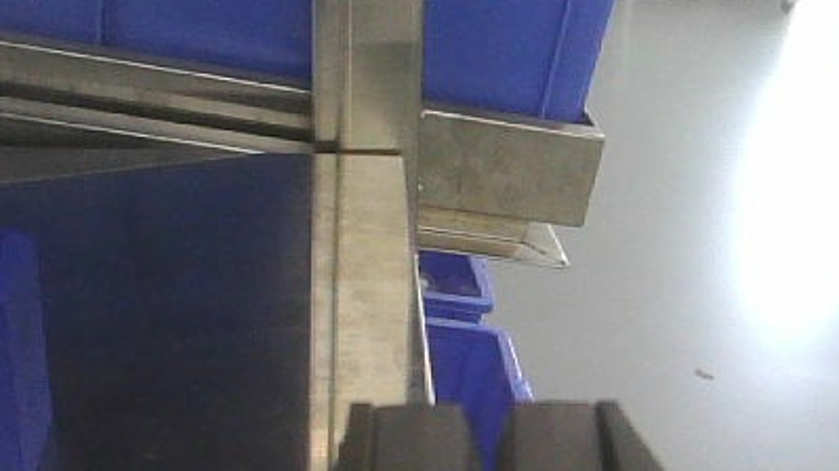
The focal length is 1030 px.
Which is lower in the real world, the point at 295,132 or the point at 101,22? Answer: The point at 295,132 is lower.
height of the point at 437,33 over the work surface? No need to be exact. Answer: It's 60 mm up.
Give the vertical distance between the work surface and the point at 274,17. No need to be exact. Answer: Its height is 65 mm.
